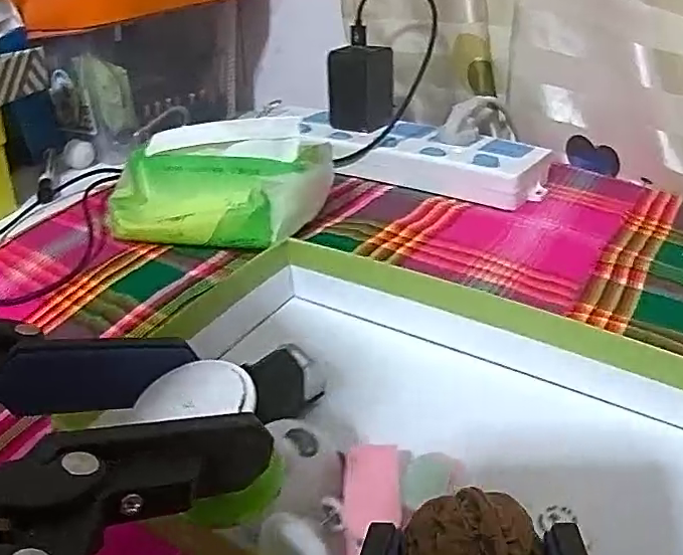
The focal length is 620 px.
What's the distance to pixel (x=501, y=176) from the camera position (centimetres)? Digits only.

40.7

Tell me which of pixel (x=365, y=168) and pixel (x=676, y=415) sits nearer to the lens.

pixel (x=676, y=415)

What's the as-the-crow-flies distance from pixel (x=365, y=168) to pixel (x=333, y=195) (centimetres)? Digits only.

3.7

What's the distance to pixel (x=333, y=195) from the camera position (centimetres)? Digits only.

45.1

Length of the straight line joining pixel (x=501, y=176) and pixel (x=56, y=540) (centimetres)? Digits only.

37.2

Say whether pixel (x=511, y=429) is located less than 40 cm from the camera that shot this. (Y/N)

Y

